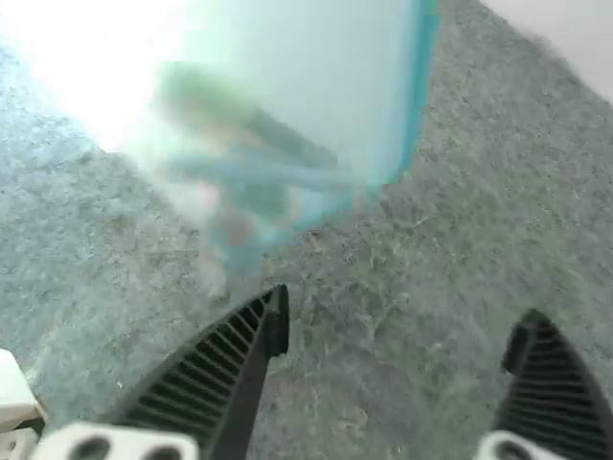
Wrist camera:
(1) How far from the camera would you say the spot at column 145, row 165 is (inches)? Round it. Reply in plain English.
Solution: The camera is separated from the spot at column 145, row 165 by 13 in.
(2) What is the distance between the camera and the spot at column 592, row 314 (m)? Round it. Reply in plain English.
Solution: From the viewpoint of this photo, the spot at column 592, row 314 is 0.33 m away.
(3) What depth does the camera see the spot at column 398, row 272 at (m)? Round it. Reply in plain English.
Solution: Looking through the camera, the spot at column 398, row 272 is about 0.33 m away.
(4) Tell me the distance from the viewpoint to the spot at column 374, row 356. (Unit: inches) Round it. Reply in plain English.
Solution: In camera coordinates, the spot at column 374, row 356 has a depth of 12 in.
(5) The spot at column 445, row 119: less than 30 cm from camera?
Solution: No.
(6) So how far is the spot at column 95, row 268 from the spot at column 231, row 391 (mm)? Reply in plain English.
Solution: Measured point to point, the spot at column 95, row 268 and the spot at column 231, row 391 are 261 mm apart.
